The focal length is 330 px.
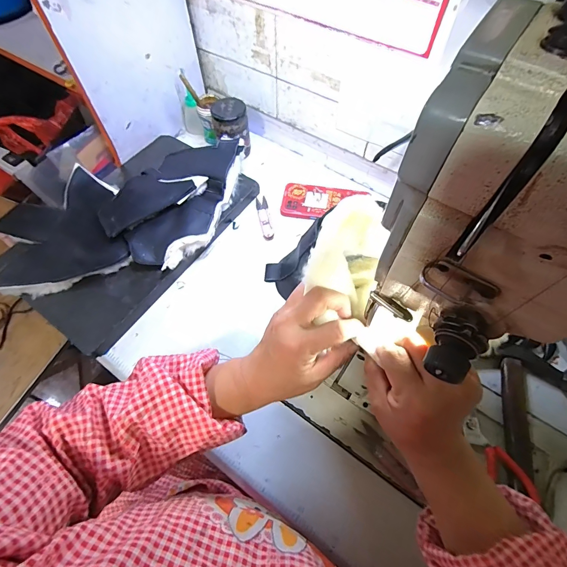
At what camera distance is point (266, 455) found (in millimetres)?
424

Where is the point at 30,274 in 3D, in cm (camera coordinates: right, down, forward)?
(-38.8, -1.4, 50.4)

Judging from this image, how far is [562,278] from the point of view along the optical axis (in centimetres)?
12.1

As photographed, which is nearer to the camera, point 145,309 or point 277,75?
point 145,309

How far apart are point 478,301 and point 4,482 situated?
1.011ft

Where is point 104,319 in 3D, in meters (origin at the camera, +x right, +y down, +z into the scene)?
(-0.265, 0.053, 0.485)

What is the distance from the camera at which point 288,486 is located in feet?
1.339

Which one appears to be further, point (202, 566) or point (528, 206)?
point (202, 566)

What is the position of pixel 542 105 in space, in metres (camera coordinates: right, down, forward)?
(0.076, -0.052, 0.096)

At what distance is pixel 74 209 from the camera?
1.859ft

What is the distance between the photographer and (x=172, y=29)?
22.63 inches

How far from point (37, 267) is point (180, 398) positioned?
40.2 centimetres

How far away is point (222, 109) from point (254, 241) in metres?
0.246

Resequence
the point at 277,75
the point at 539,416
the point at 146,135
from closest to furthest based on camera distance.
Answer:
the point at 539,416 < the point at 277,75 < the point at 146,135

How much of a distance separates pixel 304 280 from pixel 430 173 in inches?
6.31

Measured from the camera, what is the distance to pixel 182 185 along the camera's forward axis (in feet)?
1.848

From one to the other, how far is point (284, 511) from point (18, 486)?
0.286 m

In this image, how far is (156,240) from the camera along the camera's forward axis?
53.9 centimetres

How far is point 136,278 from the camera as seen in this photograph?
20.45 inches

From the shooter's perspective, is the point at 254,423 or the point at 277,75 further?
the point at 277,75

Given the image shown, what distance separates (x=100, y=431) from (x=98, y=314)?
0.266 meters

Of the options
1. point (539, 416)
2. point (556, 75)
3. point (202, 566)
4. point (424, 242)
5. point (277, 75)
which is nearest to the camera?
point (556, 75)

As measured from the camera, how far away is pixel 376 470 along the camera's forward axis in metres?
0.409
